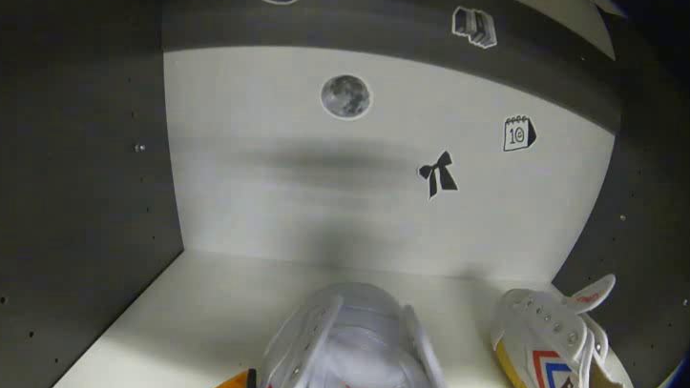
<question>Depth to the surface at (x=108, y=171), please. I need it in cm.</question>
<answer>Roughly 16.6 cm.</answer>
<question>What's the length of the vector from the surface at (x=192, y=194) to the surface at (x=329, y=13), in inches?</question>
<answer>I get 9.5 in.</answer>
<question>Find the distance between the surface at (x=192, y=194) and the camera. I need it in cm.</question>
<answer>Depth: 28.8 cm.</answer>
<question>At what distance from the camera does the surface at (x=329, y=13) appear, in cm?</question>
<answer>It's roughly 21.1 cm from the lens.</answer>
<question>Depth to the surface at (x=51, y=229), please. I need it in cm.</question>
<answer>10.7 cm, roughly.</answer>
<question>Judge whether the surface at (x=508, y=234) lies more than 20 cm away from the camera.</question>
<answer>yep</answer>
